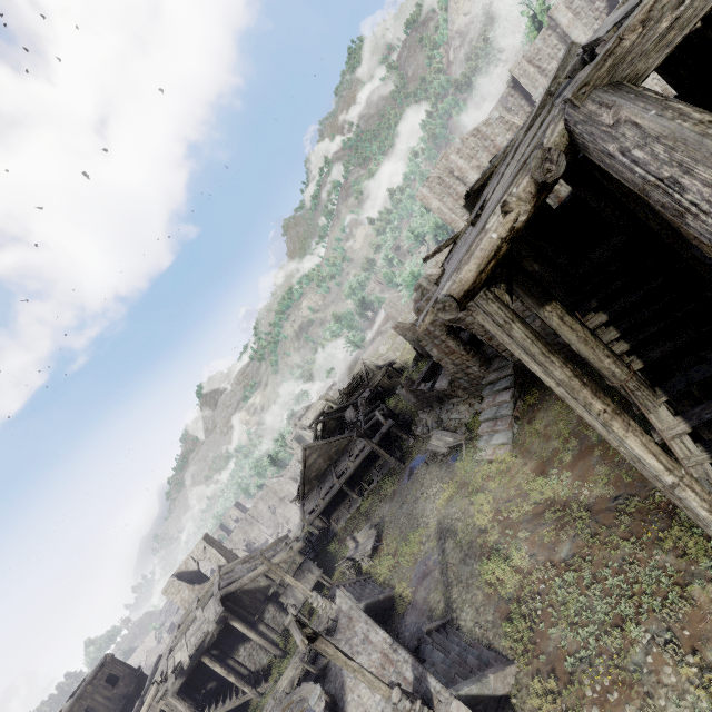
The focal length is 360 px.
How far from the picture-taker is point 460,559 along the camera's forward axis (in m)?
15.6

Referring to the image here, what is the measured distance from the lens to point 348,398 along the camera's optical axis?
62.2 m

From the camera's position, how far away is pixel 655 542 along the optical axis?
31.5ft

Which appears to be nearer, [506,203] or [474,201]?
[506,203]

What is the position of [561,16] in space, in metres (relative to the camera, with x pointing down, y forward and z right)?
(-28.25, 29.59, 17.06)

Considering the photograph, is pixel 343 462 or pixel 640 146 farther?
pixel 343 462

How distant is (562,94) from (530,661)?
1357cm

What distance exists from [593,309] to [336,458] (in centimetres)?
2793

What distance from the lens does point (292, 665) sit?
1697 centimetres

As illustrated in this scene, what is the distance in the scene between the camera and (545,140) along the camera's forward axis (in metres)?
3.58

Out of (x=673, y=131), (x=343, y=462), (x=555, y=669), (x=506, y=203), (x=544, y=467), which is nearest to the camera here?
(x=673, y=131)

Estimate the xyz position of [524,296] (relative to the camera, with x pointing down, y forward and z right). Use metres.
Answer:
(-1.09, 6.53, 3.09)

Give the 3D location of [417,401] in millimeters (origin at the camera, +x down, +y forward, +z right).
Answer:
(3718, 29375, 5095)

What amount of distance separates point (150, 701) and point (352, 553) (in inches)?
540

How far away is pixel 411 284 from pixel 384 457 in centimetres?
4917

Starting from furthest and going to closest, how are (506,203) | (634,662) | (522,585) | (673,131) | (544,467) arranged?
(544,467) > (522,585) > (634,662) > (506,203) > (673,131)

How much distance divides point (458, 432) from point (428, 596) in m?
9.71

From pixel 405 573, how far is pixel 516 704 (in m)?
8.79

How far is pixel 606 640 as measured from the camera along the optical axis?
904cm

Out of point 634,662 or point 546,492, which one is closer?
point 634,662

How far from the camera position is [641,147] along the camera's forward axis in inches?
102

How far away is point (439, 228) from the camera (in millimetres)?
78750

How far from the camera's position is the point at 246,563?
29141 mm
